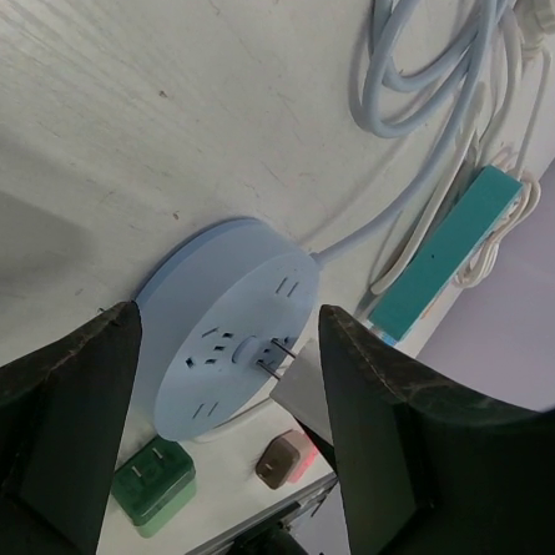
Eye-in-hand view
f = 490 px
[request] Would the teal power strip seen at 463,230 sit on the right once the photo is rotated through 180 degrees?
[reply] No.
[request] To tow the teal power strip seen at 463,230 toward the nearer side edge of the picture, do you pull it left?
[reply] No.
